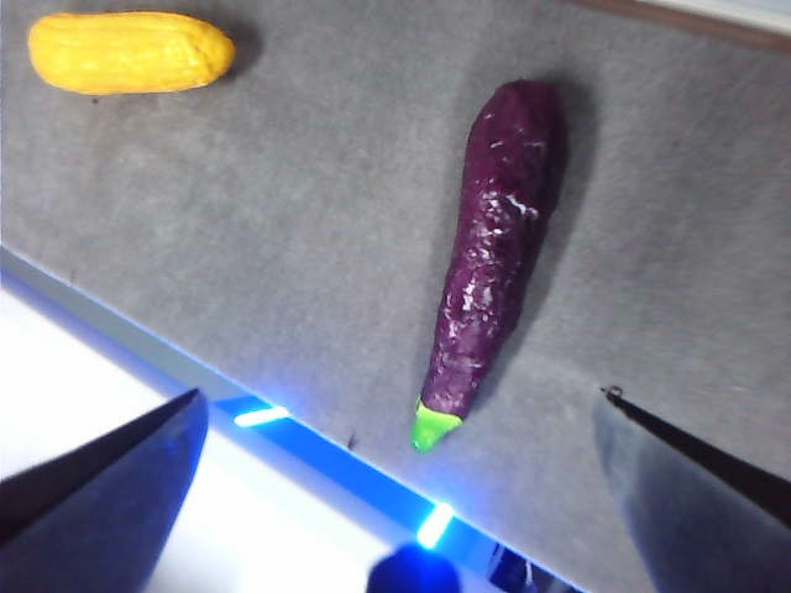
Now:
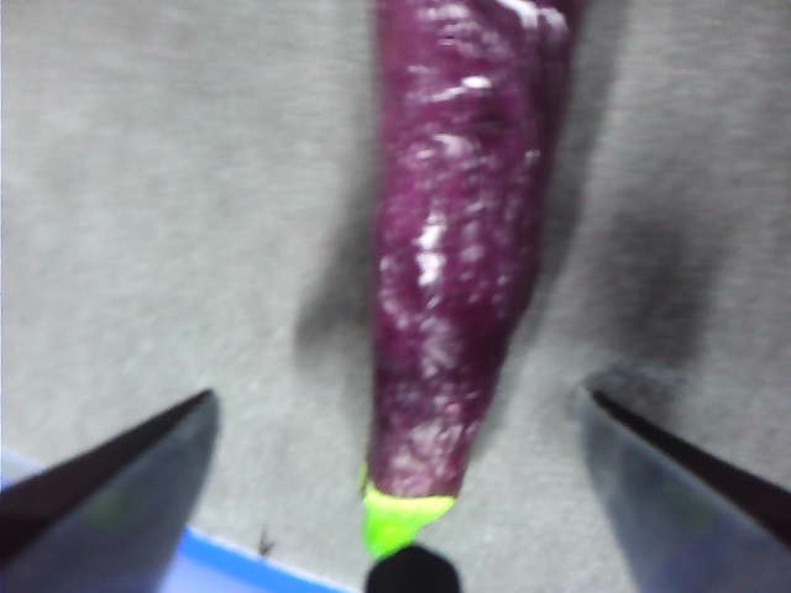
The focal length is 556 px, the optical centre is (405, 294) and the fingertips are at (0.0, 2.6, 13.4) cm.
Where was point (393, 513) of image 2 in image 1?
[430, 420]
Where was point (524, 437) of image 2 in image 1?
[504, 403]
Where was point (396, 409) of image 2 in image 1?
[441, 366]
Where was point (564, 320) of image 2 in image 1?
[533, 343]
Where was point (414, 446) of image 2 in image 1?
[447, 386]
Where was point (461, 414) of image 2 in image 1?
[471, 374]
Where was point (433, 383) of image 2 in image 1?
[461, 356]
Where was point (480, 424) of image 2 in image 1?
[480, 382]
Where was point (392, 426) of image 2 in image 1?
[438, 374]
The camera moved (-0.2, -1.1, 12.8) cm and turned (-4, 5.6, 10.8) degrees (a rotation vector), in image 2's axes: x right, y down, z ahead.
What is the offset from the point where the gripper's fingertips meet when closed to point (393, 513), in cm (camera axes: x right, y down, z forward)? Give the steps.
In image 1: (430, 420)
Lens distortion: small
With the camera's turn undone = (430, 420) rotated by (4, -5.6, -10.8) degrees = (395, 378)
Disparity in y = 378 − 513 = -135 px
Pixels from centre = 378 − 294 = 84 px
Depth = (focal length × move down − pixels from centre × move ahead) ÷ disparity = (556 × (-1.1) − 84 × 12.8) ÷ (-135) = (-611.6 − 1075.2) ÷ (-135) = -1686.8 ÷ (-135) = 12.5 cm
Right of the camera = (x − centre x) × depth ÷ focal length = (393 − 405) × 12.5 ÷ 556 = -0.3 cm
Down from the camera = (y − centre y) × depth ÷ focal length = (513 − 294) × 12.5 ÷ 556 = 4.9 cm
From the fingertips = (right, down, depth) − fingertips = (-0.3, 4.9, 12.5) − (0.0, 2.6, 13.4) = (-0.3, 2.3, -0.9) cm
If I closed now, would that point be between the fingertips? no
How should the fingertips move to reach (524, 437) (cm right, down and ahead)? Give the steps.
In image 1: (504, 403)
Lens distortion: small
With the camera's turn undone = (504, 403) rotated by (4, -5.6, -10.8) degrees = (463, 347)
Disparity in y = 347 − 437 = -90 px
Pixels from centre = 347 − 294 = 53 px
Depth = (focal length × move down − pixels from centre × move ahead) ÷ disparity = (556 × (-1.1) − 53 × 12.8) ÷ (-90) = (-611.6 − 678.4) ÷ (-90) = -1290 ÷ (-90) = 14.3 cm
Right of the camera = (x − centre x) × depth ÷ focal length = (524 − 405) × 14.3 ÷ 556 = 3.1 cm
Down from the camera = (y − centre y) × depth ÷ focal length = (437 − 294) × 14.3 ÷ 556 = 3.7 cm
From the fingertips = (right, down, depth) − fingertips = (3.1, 3.7, 14.3) − (0.0, 2.6, 13.4) = (3.1, 1.1, 0.9) cm
If I closed now, would that point be between the fingertips? maybe
